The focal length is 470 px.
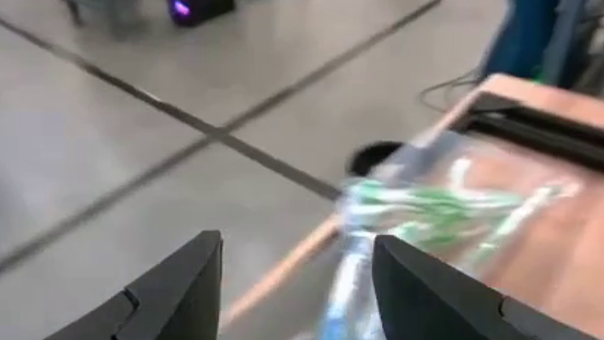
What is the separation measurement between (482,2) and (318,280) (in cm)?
372.4

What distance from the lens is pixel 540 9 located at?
169.7 centimetres

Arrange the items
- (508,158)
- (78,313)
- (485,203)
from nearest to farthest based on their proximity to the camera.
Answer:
(485,203) → (508,158) → (78,313)

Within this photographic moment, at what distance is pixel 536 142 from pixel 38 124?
250.0 cm

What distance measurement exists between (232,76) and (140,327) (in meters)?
2.876

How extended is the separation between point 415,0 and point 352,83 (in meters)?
1.438

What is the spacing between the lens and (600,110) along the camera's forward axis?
745 mm

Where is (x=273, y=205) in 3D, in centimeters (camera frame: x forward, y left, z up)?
(189.6, 11.8, -14.1)

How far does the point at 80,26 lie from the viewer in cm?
357.0

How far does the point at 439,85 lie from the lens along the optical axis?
2.648 metres

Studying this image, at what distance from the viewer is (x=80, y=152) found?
2232 mm

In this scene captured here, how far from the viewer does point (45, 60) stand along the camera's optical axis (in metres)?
3.119

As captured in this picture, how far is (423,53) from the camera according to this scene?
9.745 feet

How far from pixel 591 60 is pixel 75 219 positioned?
2.397 meters

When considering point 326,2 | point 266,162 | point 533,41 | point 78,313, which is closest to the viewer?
point 78,313

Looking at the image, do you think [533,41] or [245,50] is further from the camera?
[245,50]

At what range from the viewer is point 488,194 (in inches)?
20.21

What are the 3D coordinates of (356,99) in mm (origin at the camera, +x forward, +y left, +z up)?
(2564, -283, 371)

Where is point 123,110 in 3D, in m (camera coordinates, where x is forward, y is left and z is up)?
(2.556, 0.998, 0.334)

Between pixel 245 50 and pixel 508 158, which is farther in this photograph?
pixel 245 50

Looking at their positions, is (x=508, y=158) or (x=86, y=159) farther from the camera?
(x=86, y=159)

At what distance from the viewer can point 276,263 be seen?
164.8 centimetres

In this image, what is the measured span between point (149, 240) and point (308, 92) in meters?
1.292
